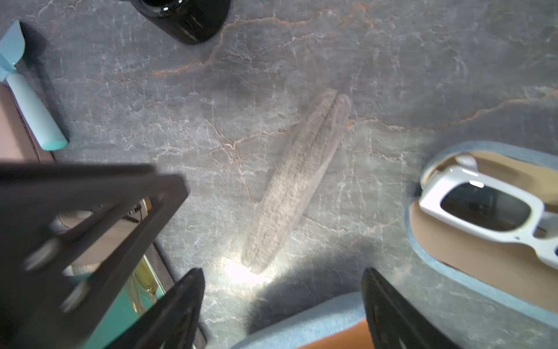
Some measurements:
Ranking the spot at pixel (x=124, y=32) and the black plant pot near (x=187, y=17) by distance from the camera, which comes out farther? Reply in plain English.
Of the two, the spot at pixel (x=124, y=32) and the black plant pot near (x=187, y=17), the farther is the spot at pixel (x=124, y=32).
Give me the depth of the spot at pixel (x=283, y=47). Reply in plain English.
The depth of the spot at pixel (x=283, y=47) is 20.1 centimeters.
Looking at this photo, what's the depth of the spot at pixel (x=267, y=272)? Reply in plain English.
The spot at pixel (x=267, y=272) has a depth from the camera of 21.9 centimeters.
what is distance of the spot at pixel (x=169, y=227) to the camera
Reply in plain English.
The distance from the camera to the spot at pixel (x=169, y=227) is 24.5 centimeters.
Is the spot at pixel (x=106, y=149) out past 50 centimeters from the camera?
No
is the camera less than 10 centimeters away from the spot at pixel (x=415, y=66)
No
